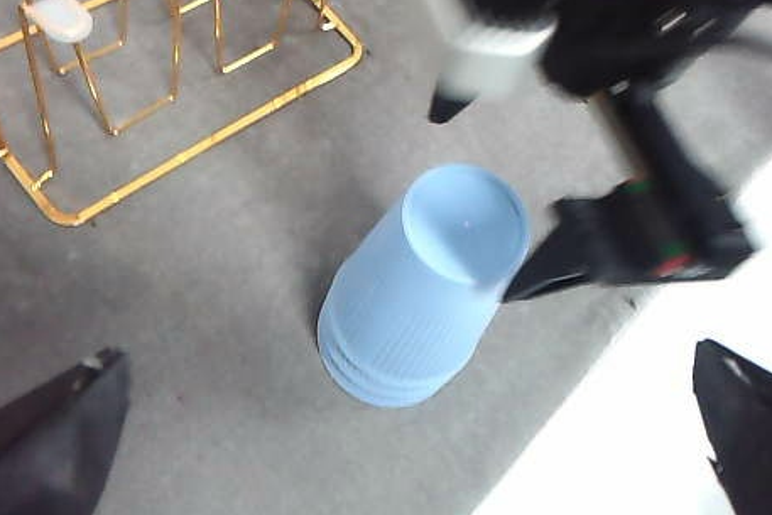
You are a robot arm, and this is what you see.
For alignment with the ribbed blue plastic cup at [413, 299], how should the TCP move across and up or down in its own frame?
left: 0.1 centimetres, then down: 9.2 centimetres

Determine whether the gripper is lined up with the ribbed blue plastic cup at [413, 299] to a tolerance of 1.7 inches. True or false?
false

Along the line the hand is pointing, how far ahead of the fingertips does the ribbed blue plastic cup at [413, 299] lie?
approx. 18.5 centimetres

